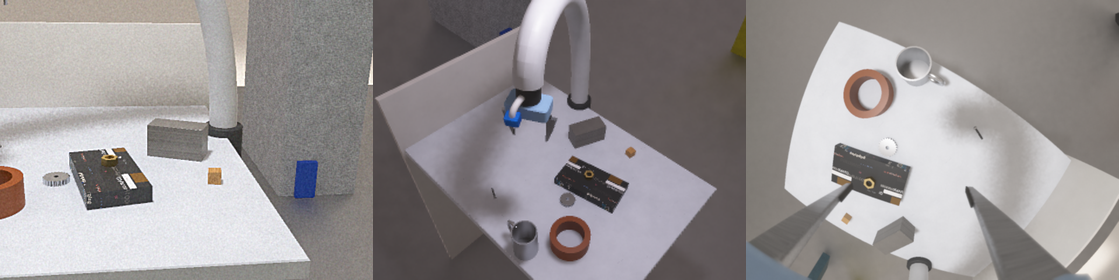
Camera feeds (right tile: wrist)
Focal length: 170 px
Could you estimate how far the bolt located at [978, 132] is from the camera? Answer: About 15.5 in.
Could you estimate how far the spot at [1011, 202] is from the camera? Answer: About 17.5 in.
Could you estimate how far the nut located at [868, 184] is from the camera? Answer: About 15.2 in.
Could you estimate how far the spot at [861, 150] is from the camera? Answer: About 16.0 in.
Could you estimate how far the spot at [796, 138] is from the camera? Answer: About 15.6 in.
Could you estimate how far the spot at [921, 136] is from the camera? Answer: About 15.8 in.
